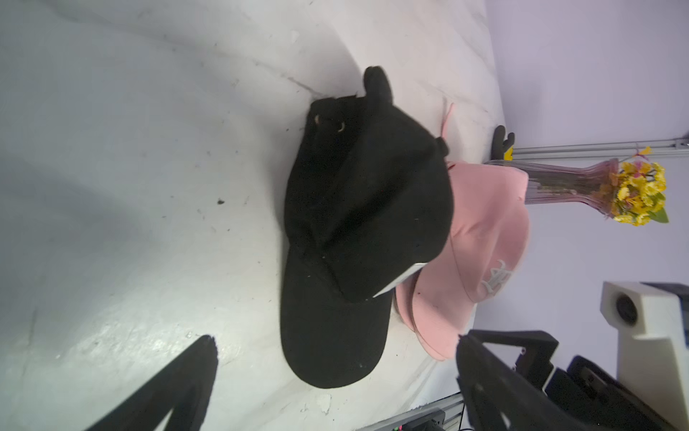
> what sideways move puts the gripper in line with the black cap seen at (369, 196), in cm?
right by 1.9
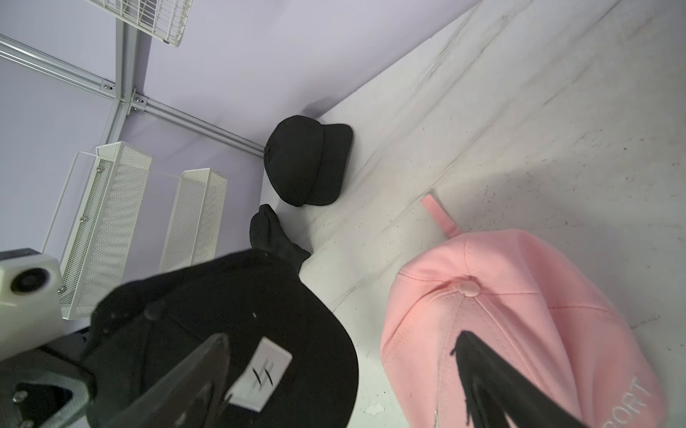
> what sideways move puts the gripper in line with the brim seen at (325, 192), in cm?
left by 3.3
